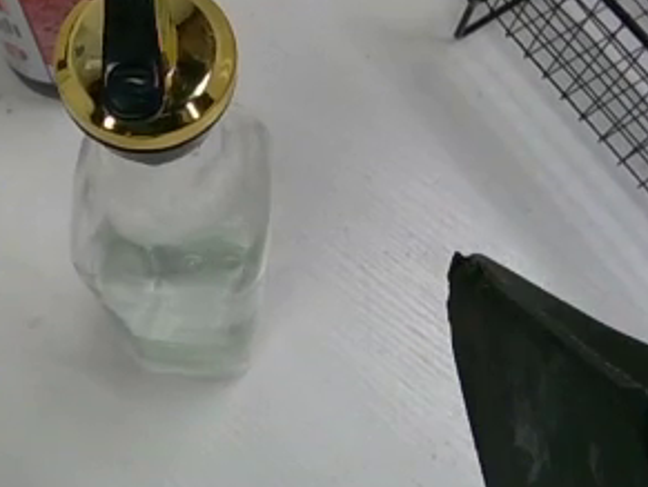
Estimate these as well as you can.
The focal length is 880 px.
camera range to the point at 210,103 = 16 cm
the point at 464,185 distance to camera = 44 cm
shallower of the point at 23,41 and the point at 303,74 = The point at 23,41
shallower of the point at 488,176 and the point at 201,143 = The point at 201,143
